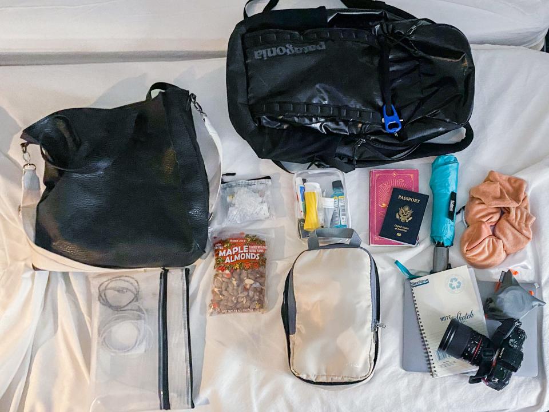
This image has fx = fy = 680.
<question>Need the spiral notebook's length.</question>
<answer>Roughly 25 cm</answer>
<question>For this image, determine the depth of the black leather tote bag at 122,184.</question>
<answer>Roughly 151 cm</answer>
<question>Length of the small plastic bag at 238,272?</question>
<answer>Roughly 19 cm</answer>
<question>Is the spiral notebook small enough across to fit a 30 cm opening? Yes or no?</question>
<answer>Yes</answer>
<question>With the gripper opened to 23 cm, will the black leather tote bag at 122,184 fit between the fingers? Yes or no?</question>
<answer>No</answer>
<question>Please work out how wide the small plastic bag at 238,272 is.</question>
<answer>Roughly 12 cm</answer>
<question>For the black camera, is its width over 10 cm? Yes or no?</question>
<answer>Yes</answer>
